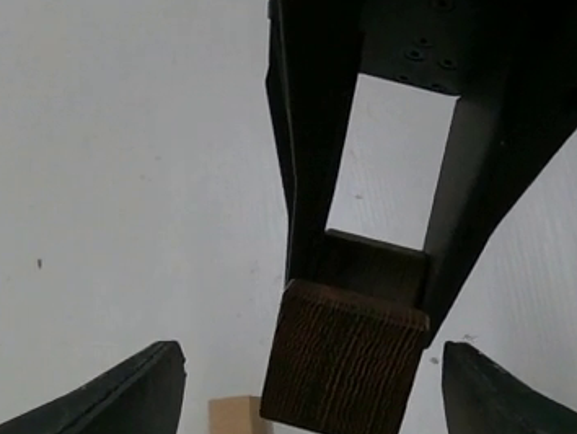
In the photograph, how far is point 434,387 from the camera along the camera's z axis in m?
0.40

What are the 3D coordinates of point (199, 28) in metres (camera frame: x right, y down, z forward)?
(-0.073, -0.155, 0.555)

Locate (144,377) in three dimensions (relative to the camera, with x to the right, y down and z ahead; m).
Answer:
(-0.028, 0.031, 0.123)

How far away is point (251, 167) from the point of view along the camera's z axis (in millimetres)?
497

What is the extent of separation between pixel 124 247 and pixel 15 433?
1.385 ft

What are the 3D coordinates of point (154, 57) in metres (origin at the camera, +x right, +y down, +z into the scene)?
(-0.111, -0.131, 0.559)

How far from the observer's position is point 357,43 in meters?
0.14

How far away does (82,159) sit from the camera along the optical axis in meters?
0.55

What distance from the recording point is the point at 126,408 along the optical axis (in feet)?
0.37

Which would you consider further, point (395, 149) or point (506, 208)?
point (395, 149)

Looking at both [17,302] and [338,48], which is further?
[17,302]

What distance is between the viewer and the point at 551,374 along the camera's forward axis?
15.17 inches

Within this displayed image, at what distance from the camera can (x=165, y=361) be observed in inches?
5.53

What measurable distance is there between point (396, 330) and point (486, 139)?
52 mm

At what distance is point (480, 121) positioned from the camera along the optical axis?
159 millimetres

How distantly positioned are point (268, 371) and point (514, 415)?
0.187ft

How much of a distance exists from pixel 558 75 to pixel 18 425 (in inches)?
4.72

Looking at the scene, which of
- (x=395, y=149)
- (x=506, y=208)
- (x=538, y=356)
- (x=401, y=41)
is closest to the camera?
(x=506, y=208)

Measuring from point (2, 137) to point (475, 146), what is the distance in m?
0.52

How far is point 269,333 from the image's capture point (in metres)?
0.45

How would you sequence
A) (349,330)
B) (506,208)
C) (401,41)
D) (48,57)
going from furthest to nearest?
(48,57)
(401,41)
(506,208)
(349,330)

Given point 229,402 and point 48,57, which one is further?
point 48,57

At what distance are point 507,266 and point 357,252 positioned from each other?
0.904 feet
